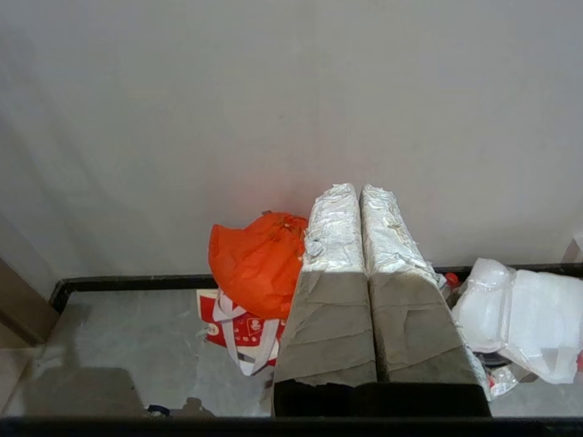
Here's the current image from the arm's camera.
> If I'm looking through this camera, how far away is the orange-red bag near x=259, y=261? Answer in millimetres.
651 millimetres.
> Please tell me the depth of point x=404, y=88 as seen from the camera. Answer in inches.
22.8 inches.
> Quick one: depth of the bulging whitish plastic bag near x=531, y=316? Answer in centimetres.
69.2 centimetres.
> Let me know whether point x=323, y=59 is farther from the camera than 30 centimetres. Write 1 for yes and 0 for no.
1
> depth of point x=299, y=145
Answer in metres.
0.667 metres.
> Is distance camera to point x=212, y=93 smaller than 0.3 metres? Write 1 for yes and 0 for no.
0
